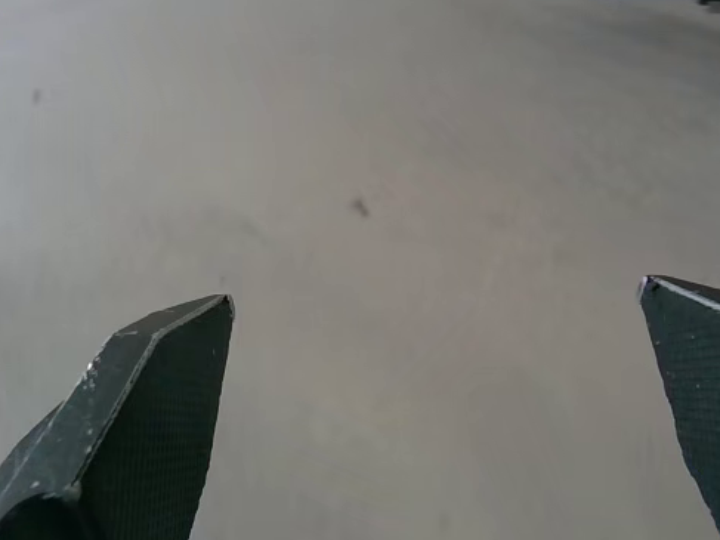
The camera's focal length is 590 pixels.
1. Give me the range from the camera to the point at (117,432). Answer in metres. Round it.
0.06
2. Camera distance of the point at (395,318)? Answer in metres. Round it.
0.17
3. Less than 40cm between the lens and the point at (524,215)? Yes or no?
Yes.
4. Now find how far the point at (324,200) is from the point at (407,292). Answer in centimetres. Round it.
5
